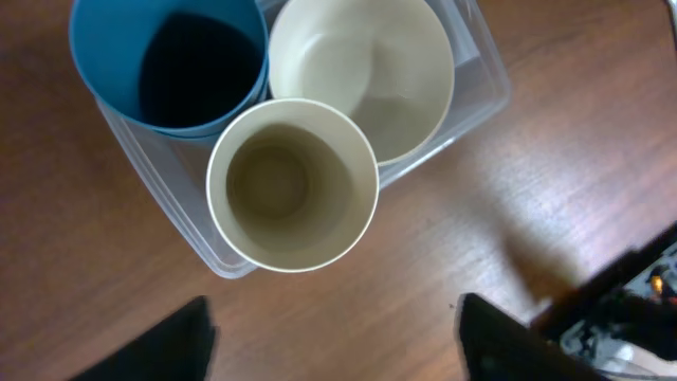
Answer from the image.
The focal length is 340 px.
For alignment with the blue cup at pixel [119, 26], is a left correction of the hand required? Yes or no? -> Yes.
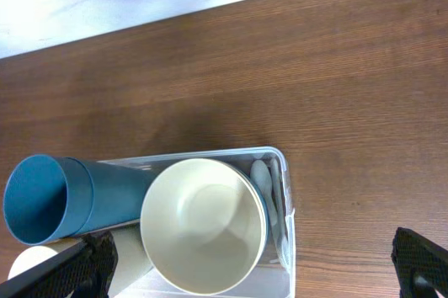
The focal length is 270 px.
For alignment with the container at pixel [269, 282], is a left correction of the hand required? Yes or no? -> No.
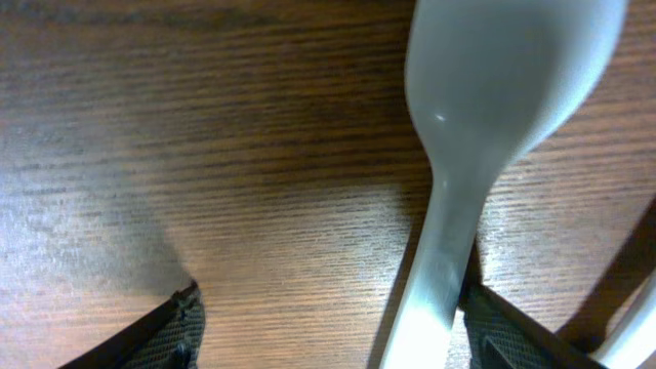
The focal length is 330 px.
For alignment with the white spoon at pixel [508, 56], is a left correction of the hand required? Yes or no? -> No.
